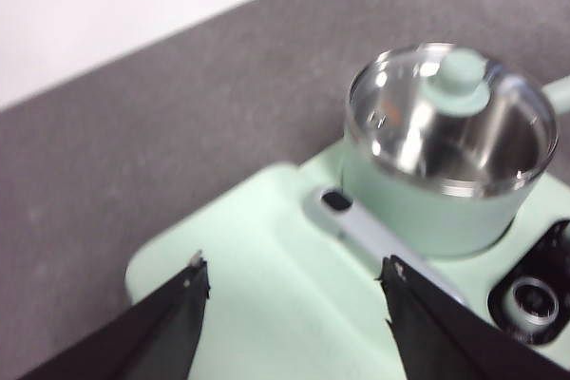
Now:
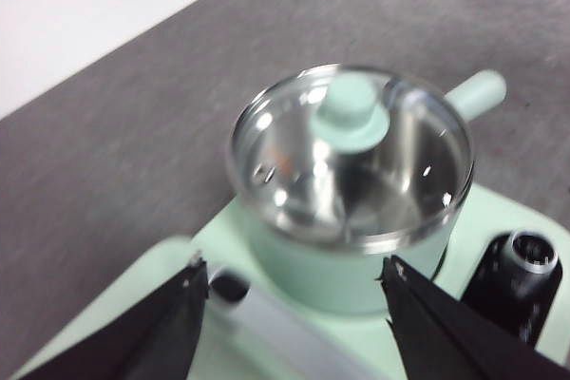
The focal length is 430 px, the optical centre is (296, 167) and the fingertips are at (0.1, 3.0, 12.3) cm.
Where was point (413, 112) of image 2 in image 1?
[507, 98]
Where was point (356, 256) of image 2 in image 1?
[440, 195]
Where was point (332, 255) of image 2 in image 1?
[421, 190]
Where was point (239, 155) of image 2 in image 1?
[355, 102]
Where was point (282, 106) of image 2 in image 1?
[397, 71]
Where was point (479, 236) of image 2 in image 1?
[543, 217]
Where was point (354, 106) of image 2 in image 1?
[464, 76]
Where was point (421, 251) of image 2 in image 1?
[494, 207]
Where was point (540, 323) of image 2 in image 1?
out of view
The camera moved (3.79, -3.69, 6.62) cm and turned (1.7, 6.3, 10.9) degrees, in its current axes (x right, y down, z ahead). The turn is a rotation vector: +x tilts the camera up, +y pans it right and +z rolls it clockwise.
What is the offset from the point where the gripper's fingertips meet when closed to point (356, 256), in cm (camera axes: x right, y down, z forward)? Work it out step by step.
Same point in image 1: (440, 195)
Lens distortion: small
Without the rotation = (440, 195) rotated by (-1.7, -6.3, -10.9) degrees = (393, 184)
Parallax in y = 184 - 256 = -72 px
Pixels from centre = 184 - 167 = 17 px
Depth = (focal length × move down - pixels from centre × move ahead) / parallax = (430 × (-3.69) - 17 × 6.62) / (-72) = (-1586.7 - 112.54) / (-72) = -1699.24 / (-72) = 23.6 cm
Right of the camera = (x - centre x) × depth / focal length = (356 - 296) × 23.6 / 430 = 3.3 cm
Down from the camera = (y - centre y) × depth / focal length = (256 - 167) × 23.6 / 430 = 4.9 cm
Offset = (right, down, depth) - fingertips = (3.3, 4.9, 23.6) - (0.1, 3.0, 12.3) = (3.2, 1.9, 11.3) cm
Would the fingertips close on that exact spot? no
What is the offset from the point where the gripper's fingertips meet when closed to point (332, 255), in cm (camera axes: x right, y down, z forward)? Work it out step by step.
Same point in image 1: (421, 190)
Lens distortion: small
Without the rotation = (421, 190) rotated by (-1.7, -6.3, -10.9) degrees = (375, 183)
Parallax in y = 183 - 255 = -72 px
Pixels from centre = 183 - 167 = 16 px
Depth = (focal length × move down - pixels from centre × move ahead) / parallax = (430 × (-3.69) - 16 × 6.62) / (-72) = (-1586.7 - 105.92) / (-72) = -1692.62 / (-72) = 23.5 cm
Right of the camera = (x - centre x) × depth / focal length = (332 - 296) × 23.5 / 430 = 2.0 cm
Down from the camera = (y - centre y) × depth / focal length = (255 - 167) × 23.5 / 430 = 4.8 cm
Offset = (right, down, depth) - fingertips = (2.0, 4.8, 23.5) - (0.1, 3.0, 12.3) = (1.9, 1.8, 11.2) cm
Would the fingertips close on that exact spot? no
